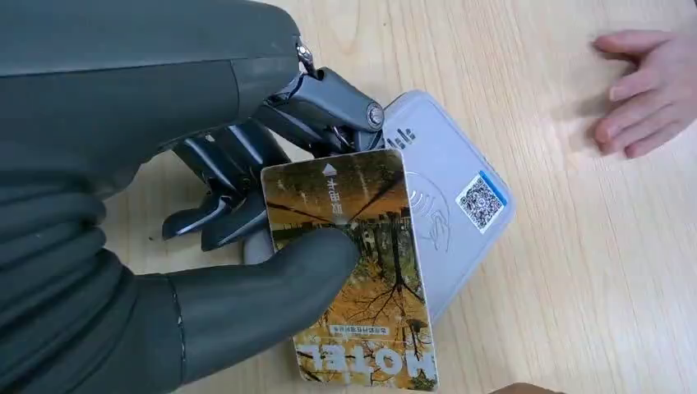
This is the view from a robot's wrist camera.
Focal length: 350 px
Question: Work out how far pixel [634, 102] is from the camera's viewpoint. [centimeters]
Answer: around 26.1 centimeters

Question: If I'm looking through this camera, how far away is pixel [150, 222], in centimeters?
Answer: around 15.0 centimeters

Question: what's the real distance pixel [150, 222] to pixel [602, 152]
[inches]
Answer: around 11.9 inches

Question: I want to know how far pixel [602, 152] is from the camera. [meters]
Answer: around 0.266 meters

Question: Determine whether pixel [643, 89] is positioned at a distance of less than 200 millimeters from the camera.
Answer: nope

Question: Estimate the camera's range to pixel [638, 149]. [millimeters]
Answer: around 275 millimeters

